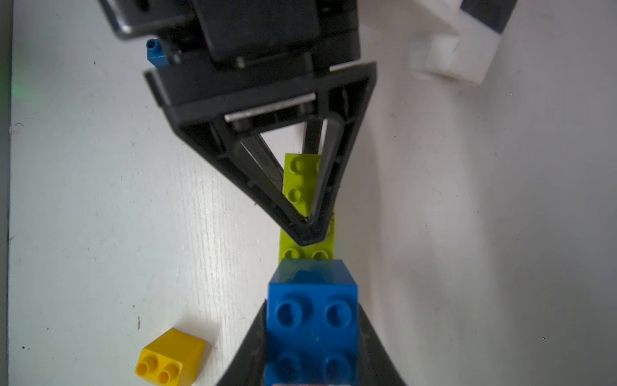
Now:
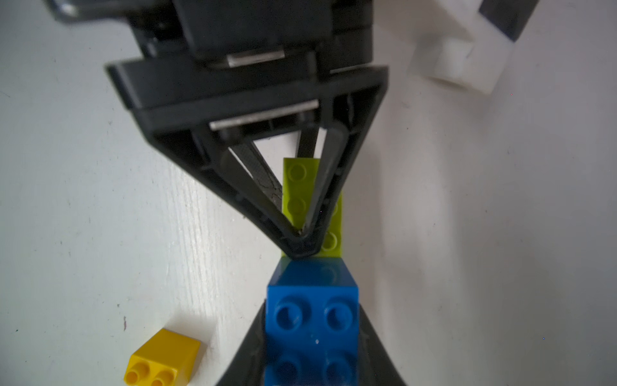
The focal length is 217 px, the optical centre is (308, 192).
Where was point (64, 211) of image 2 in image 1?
[92, 221]
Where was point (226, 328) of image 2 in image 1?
[229, 329]
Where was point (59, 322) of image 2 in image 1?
[82, 321]
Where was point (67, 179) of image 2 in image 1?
[96, 193]
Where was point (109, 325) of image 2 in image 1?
[125, 324]
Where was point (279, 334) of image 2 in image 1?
moved
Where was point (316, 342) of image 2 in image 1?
moved
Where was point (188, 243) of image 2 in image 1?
[196, 248]
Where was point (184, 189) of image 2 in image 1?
[193, 199]
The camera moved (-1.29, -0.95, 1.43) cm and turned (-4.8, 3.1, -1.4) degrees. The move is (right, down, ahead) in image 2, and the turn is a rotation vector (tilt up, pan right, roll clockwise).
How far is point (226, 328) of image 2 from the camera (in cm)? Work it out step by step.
In image 1: (229, 329)
Lens distortion: small, but non-square pixels can throw off triangulation
Estimated depth ≈ 15.3 cm
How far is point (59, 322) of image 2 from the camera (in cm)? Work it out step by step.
In image 1: (82, 321)
Lens distortion: small, but non-square pixels can throw off triangulation
Estimated depth ≈ 15.2 cm
